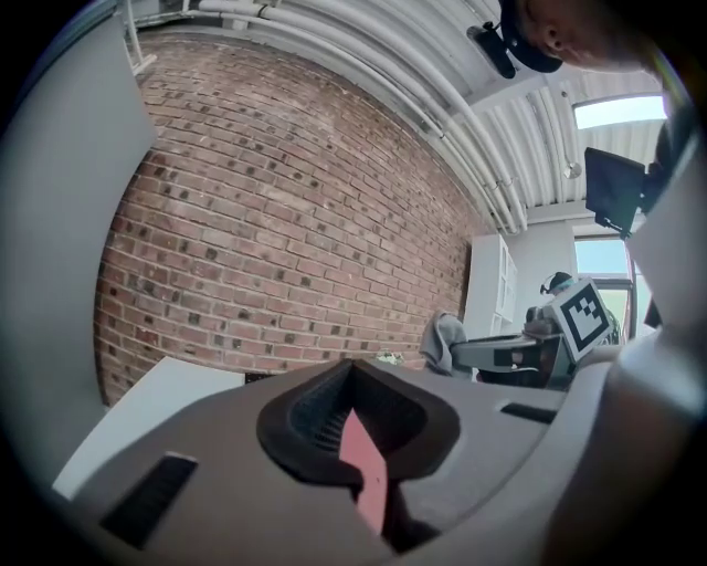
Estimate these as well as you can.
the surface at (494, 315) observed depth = 1046 mm
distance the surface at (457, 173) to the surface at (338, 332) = 1901 mm
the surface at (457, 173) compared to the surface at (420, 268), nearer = the surface at (420, 268)
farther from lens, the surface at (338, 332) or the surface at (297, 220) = the surface at (338, 332)
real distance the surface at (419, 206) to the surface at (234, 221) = 1058 mm
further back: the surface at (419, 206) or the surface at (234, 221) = the surface at (419, 206)
